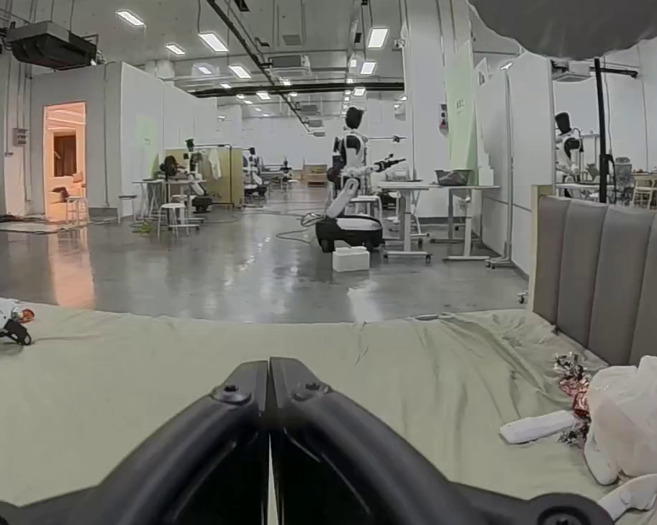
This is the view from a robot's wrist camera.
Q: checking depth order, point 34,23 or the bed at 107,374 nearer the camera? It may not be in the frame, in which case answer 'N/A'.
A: the bed at 107,374
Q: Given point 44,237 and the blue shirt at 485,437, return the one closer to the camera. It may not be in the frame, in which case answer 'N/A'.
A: N/A
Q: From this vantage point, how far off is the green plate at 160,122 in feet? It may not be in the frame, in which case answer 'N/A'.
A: N/A
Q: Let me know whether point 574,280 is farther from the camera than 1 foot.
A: yes
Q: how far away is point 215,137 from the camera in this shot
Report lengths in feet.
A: about 24.3 feet
